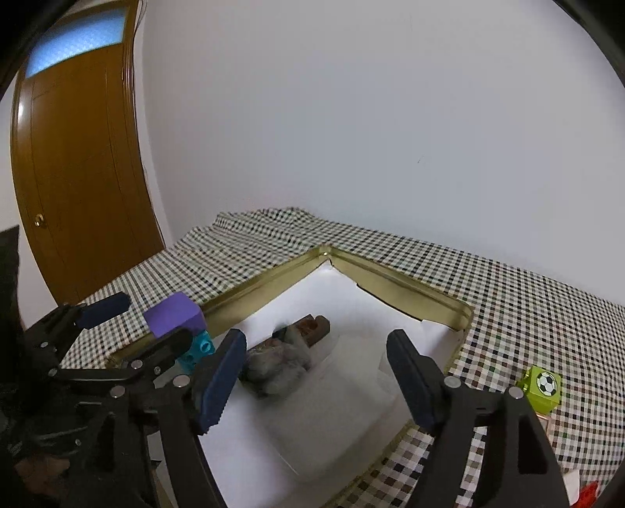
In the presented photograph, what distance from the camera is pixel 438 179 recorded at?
0.35 m

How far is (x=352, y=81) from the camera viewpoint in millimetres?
349

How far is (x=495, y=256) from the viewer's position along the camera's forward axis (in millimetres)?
340

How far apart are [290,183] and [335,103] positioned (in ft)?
0.76

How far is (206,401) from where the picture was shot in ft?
0.20

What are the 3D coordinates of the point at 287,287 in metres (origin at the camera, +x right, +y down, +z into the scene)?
(-0.037, 0.025, 0.298)

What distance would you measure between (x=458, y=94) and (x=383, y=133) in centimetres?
15.9

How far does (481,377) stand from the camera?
0.17 m

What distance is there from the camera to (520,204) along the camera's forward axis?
10.88 inches

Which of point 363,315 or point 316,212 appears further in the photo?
point 316,212

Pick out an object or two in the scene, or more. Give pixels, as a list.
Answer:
- lime-green football cube (544,389)
- dark grey knobbly toy wheel (275,369)

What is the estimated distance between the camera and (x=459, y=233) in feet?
1.21

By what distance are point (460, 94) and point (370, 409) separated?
0.43 metres

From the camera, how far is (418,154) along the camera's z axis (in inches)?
13.95

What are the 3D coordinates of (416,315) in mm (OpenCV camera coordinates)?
(107, 51, 239)

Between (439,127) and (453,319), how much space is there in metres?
0.30

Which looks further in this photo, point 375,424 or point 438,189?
point 438,189

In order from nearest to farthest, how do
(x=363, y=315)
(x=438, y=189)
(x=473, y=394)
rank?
(x=473, y=394), (x=363, y=315), (x=438, y=189)
